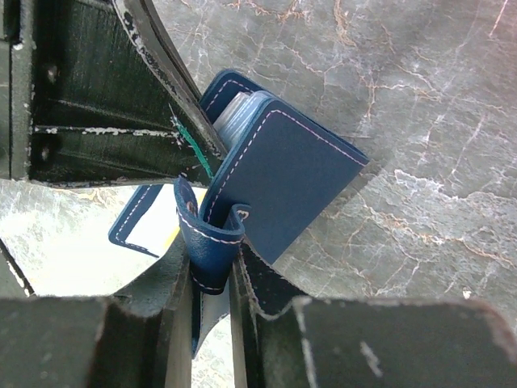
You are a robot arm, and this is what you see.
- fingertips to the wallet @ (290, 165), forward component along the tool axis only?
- 1.2 centimetres.
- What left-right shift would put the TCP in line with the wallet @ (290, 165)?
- Right by 3.0 centimetres.
